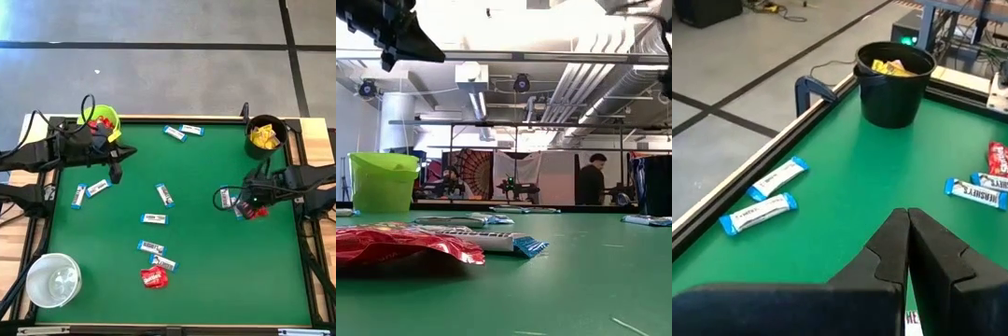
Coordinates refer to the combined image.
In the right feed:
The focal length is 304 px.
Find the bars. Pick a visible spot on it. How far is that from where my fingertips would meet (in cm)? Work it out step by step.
Where the fingertips would meet: at (910, 223), depth ≈ 11.0 cm
Bars: at (988, 191), depth ≈ 47.1 cm
Ahead = object depth − fingertip depth = 47.1 − 11.0 = 36.1 cm
Right of the fingertips ≈ 15.5 cm
Down from the fingertips ≈ 1.4 cm
Distance = √(ahead² + right² + down²) = √(36.1² + 15.5² + 1.4²) = 39.3 cm
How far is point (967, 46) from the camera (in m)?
2.503
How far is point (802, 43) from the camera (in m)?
2.880
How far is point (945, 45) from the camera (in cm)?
243.2
